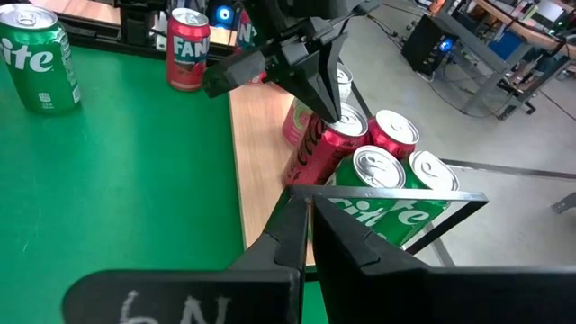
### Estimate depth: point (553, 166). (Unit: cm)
approx. 265cm

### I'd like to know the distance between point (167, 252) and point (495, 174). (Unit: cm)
approx. 264cm

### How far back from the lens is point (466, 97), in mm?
approx. 3030mm

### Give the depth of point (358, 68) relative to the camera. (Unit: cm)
approx. 279cm

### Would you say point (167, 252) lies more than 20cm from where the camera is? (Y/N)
Y

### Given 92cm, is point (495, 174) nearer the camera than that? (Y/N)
N

